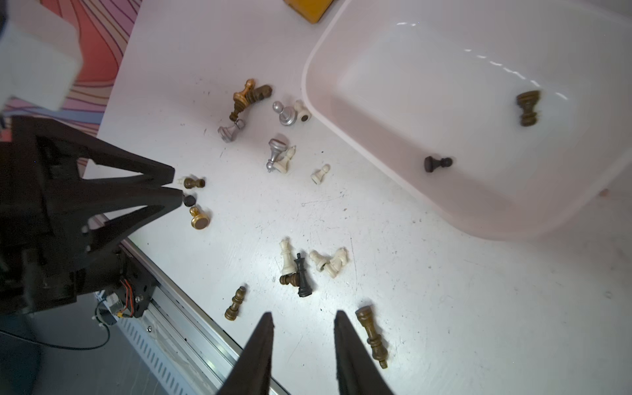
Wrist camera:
Input: the 3d offset from hand to the storage box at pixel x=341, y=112 in hand frame
In centimeters, please. Roughly is fine.
Output: right: 4, then up: 5, then forward: 24
Input: Lateral offset, tool tip to the black pawn? In centimeters, please. Roughly is fine.
Output: right: 14
Input: To point my fingers straight at the black pawn, up or down in my image?
Output: up
Input: how far do I still have to push forward to be even with the black pawn
In centimeters, please. Roughly is fine. Digits only.
Output: 16
